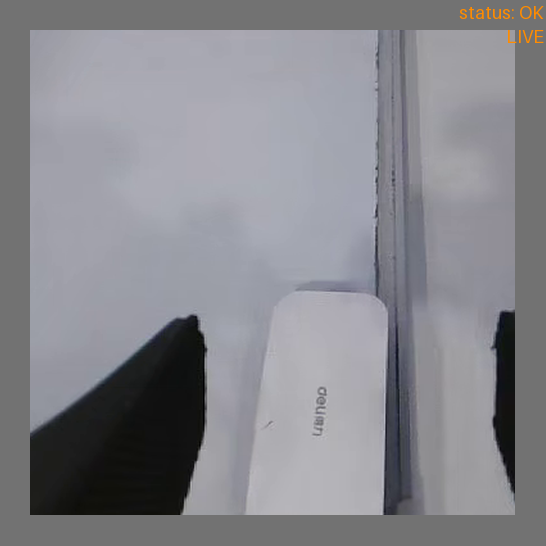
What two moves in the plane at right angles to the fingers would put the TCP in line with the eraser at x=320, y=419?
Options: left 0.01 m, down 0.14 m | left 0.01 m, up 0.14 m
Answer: left 0.01 m, down 0.14 m
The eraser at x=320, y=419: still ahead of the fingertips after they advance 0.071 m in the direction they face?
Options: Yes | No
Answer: Yes
